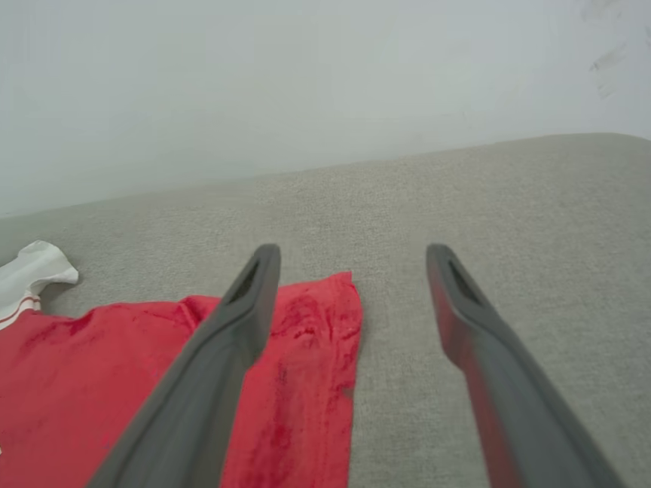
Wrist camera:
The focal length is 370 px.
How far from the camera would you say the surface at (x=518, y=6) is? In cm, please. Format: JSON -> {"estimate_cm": 44.5}
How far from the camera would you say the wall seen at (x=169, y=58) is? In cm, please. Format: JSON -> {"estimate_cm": 53.3}
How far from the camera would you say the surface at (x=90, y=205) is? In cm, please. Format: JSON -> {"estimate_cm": 49.9}
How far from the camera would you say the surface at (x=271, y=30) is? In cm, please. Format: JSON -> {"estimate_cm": 49.6}
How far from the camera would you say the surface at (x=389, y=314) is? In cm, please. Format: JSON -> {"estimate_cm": 24.3}
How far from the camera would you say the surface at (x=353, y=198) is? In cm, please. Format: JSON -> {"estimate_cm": 36.0}
